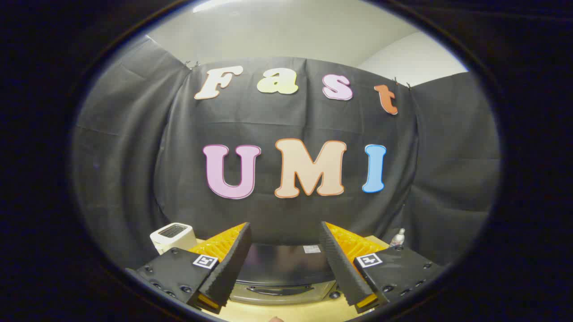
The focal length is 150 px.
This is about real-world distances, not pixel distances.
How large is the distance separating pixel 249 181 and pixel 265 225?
272 millimetres

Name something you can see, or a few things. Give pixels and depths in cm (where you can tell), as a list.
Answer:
- white toaster (172, 237)
- tabletop (286, 311)
- toaster oven (282, 273): 38.5 cm
- small bottle (397, 238): 46.1 cm

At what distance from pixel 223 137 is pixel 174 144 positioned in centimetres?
31.8

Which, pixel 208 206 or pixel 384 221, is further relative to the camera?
pixel 384 221

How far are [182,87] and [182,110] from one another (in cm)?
21.7

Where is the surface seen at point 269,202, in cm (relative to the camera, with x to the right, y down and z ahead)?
(-9.9, 20.1, 69.2)

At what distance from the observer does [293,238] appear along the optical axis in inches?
27.81

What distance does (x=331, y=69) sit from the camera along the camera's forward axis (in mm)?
738

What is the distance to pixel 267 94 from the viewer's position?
0.692 m

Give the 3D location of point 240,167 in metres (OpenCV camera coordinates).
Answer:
(-0.237, 0.006, 0.676)

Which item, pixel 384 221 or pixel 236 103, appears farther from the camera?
pixel 384 221

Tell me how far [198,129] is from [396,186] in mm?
1248

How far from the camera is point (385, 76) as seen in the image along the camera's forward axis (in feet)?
2.855

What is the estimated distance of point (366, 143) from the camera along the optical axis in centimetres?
75.4

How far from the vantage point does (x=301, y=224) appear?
28.01 inches

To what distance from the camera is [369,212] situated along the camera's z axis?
0.761 metres

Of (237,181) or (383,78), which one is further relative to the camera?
(383,78)

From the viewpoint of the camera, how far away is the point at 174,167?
2.064ft
